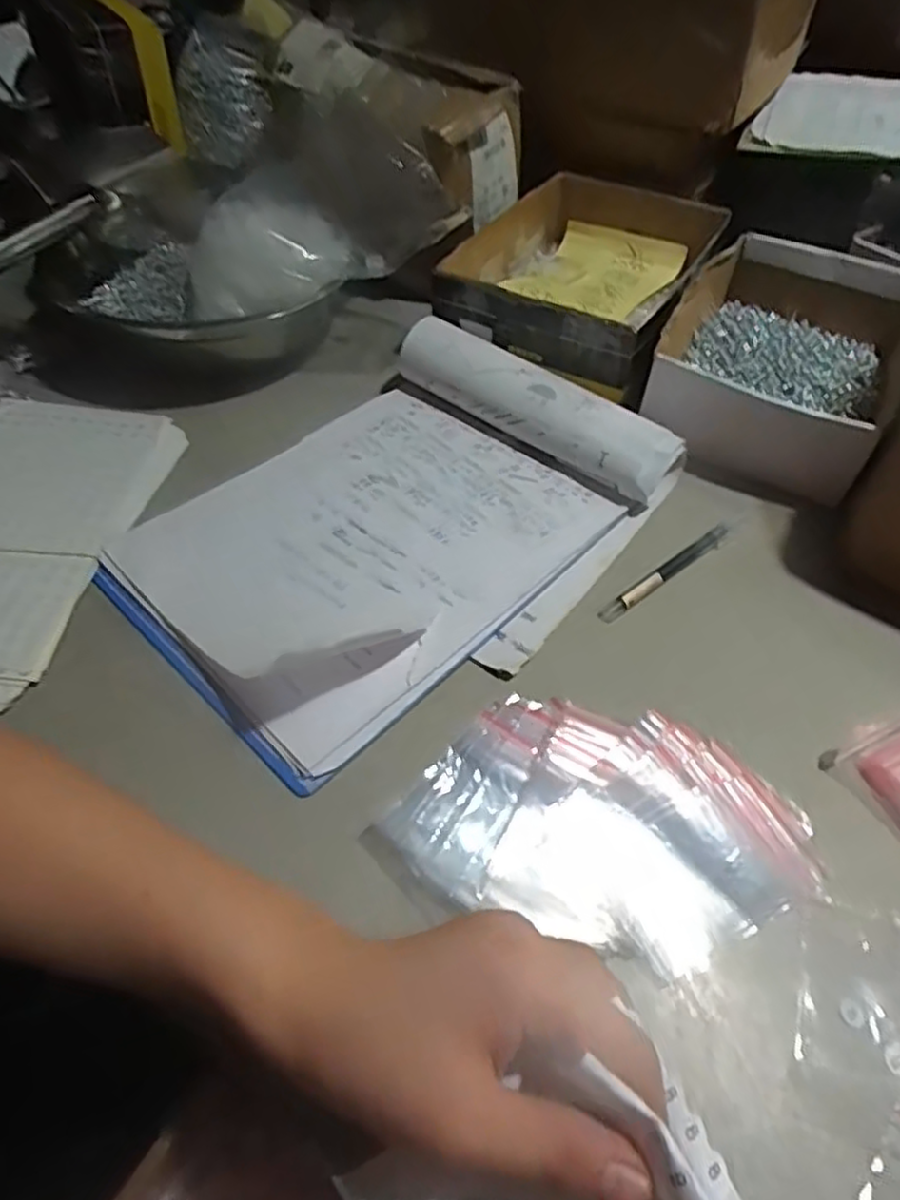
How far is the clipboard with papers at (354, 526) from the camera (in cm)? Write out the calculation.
Opposite edges: (208, 705), (622, 407)
True size parallel to the image plane ~ 32.7 cm
Size in pixels = sqrt((622 - 208)**2 + (705 - 407)**2) = 510 px
Focal length ~ 700 px
Depth = focal length * true size / size in pixels = 700 * 32.7 / 510 = 44.9 cm
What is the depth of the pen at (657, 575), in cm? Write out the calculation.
Opposite edges: (601, 619), (729, 527)
True size parallel to the image plane ~ 10.0 cm
Size in pixels = sqrt((729 - 601)**2 + (619 - 527)**2) = 158 px
Depth = focal length * true size / size in pixels = 700 * 10.0 / 158 = 44.3 cm
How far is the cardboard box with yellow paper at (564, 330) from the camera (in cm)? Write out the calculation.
Opposite edges: (435, 267), (650, 370)
True size parallel to the image plane ~ 21.1 cm
Size in pixels = sqrt((650 - 435)**2 + (370 - 267)**2) = 238 px
Depth = focal length * true size / size in pixels = 700 * 21.1 / 238 = 62.1 cm
